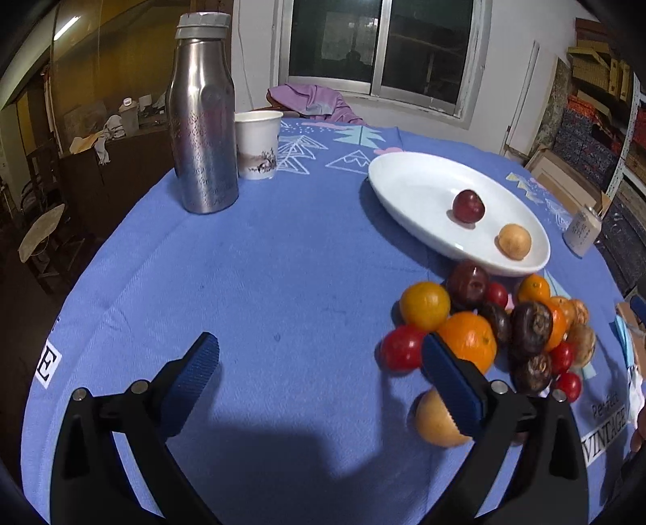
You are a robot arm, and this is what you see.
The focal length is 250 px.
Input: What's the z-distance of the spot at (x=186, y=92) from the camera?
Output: Around 15.4 cm.
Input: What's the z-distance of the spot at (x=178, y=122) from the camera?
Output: Around 17.1 cm.
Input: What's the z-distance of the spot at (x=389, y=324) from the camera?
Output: Around 17.1 cm.
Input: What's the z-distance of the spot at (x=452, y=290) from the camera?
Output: Around 17.3 cm.
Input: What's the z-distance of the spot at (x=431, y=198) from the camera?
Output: Around 29.3 cm.
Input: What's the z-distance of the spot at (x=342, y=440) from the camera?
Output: Around 11.4 cm.
